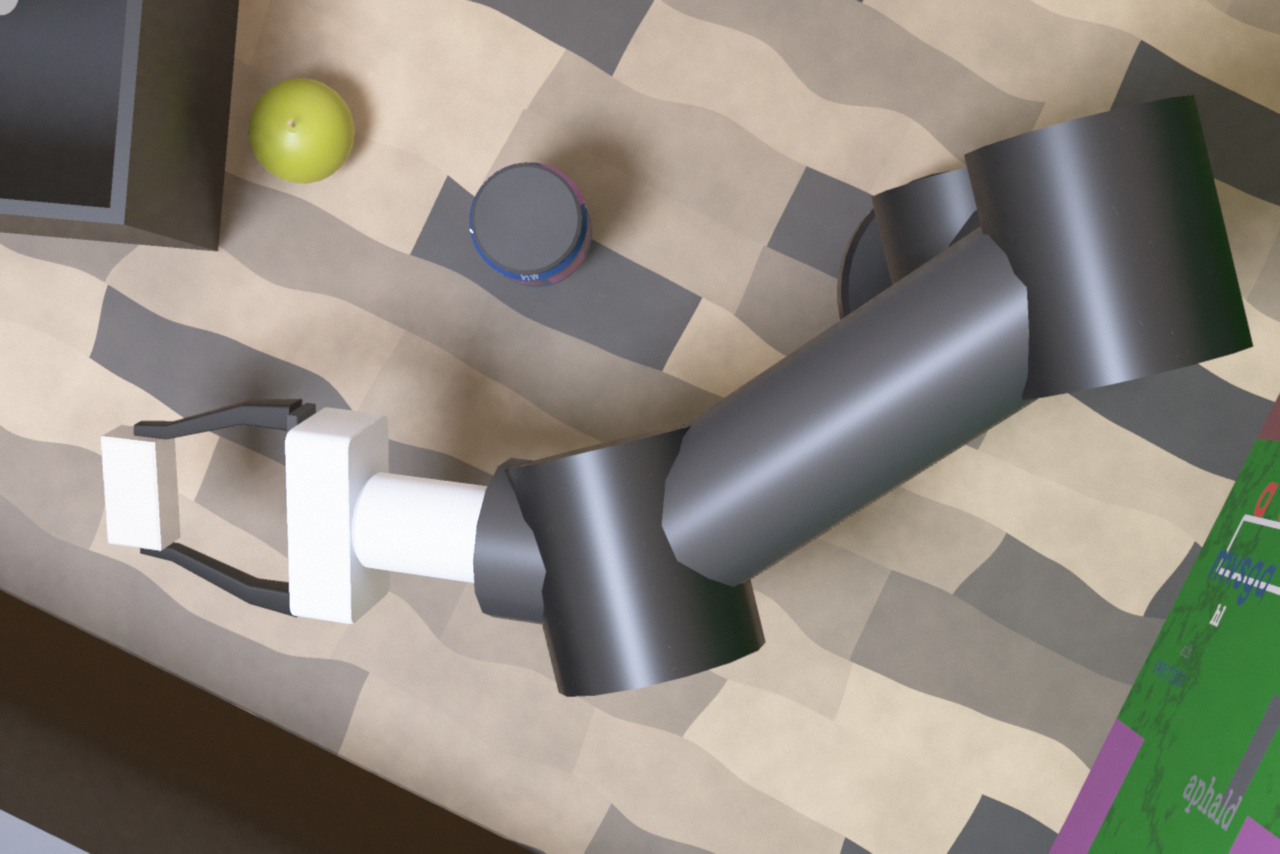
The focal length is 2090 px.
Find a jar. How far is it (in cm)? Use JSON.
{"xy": [531, 224], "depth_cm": 113.1}
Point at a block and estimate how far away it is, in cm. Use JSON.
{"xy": [140, 489], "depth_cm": 109.3}
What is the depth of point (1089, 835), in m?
1.187
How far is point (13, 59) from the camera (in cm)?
123.9
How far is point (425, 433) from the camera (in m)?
1.245
